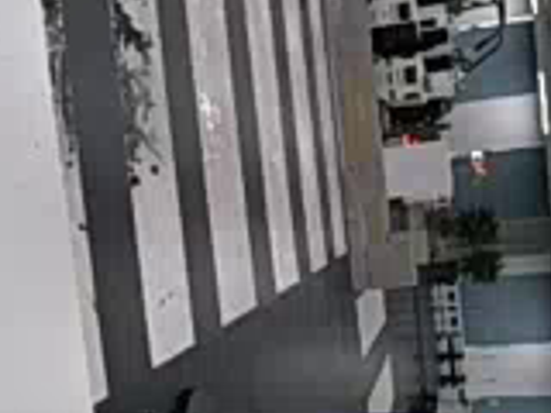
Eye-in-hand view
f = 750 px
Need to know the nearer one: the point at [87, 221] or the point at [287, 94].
the point at [87, 221]

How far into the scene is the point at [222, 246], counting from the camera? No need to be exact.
3.3 meters

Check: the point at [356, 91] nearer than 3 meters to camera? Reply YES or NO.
NO

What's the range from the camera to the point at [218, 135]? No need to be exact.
3.4 meters

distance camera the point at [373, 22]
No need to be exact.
9.0 meters

